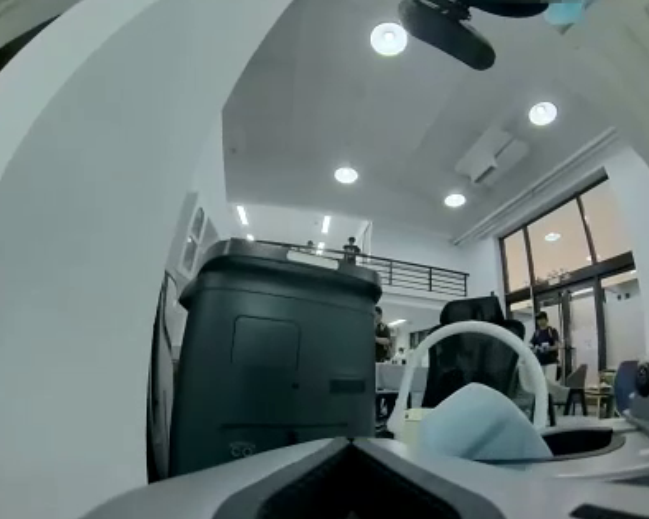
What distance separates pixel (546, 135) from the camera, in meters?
3.158 m.
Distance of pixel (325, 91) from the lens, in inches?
139.3 in.
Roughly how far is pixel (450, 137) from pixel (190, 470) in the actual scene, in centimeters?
486.2 cm.
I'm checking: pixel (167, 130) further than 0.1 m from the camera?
Yep.
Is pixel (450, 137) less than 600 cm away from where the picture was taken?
Yep.
